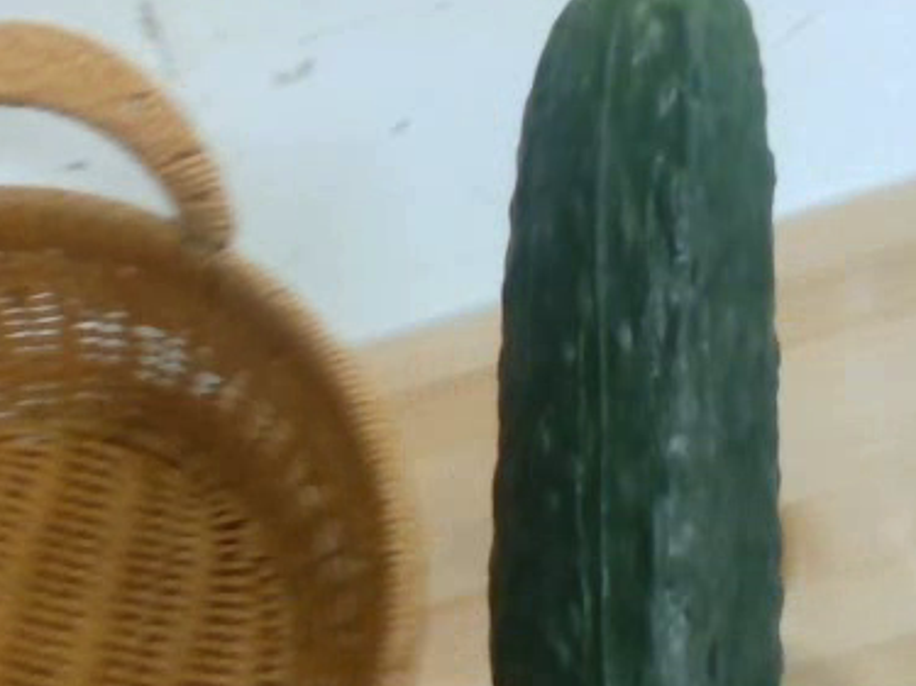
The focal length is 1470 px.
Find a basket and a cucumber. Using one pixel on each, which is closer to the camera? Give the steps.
Basket: pixel (10, 572), depth ≈ 46.3 cm
Cucumber: pixel (638, 540), depth ≈ 14.7 cm
Depths: 14.7 < 46.3
Closer: cucumber
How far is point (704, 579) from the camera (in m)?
0.146
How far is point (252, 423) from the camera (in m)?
0.446
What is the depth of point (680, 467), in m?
0.148
